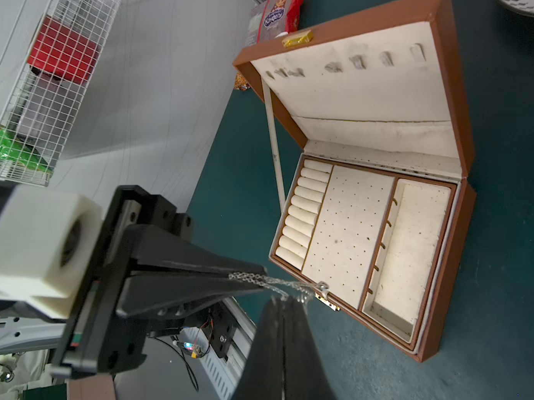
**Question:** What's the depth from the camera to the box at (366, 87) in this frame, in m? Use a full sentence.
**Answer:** The box at (366, 87) appears at a camera distance of 0.252 meters.

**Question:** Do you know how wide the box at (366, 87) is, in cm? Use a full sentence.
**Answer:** For the box at (366, 87), the width is 23.9 centimeters.

